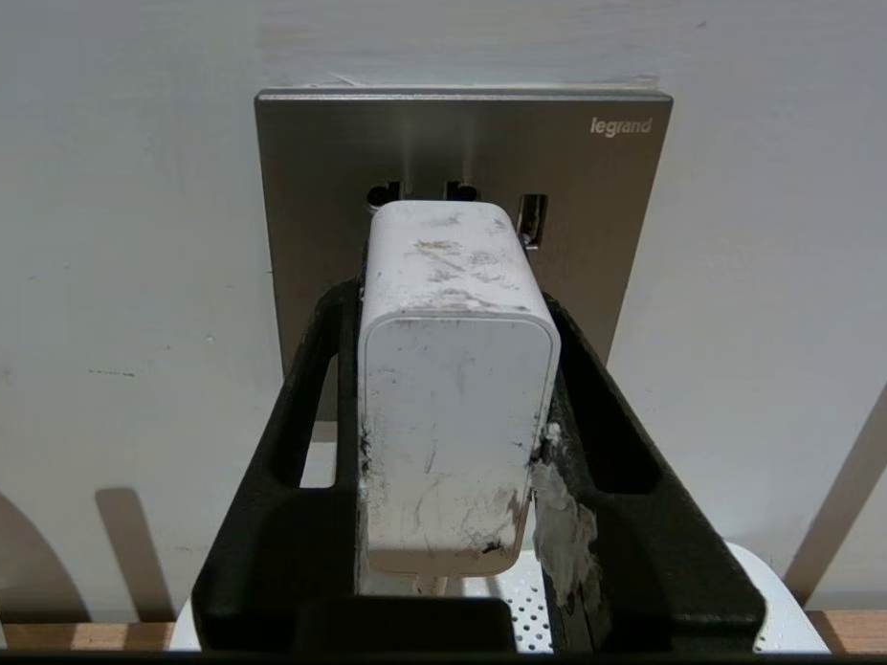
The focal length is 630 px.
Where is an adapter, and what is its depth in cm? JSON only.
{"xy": [454, 387], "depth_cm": 9.6}
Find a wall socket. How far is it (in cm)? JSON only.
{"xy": [595, 226], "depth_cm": 15.1}
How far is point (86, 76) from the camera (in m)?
0.134
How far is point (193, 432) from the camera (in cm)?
18.7
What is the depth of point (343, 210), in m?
0.145
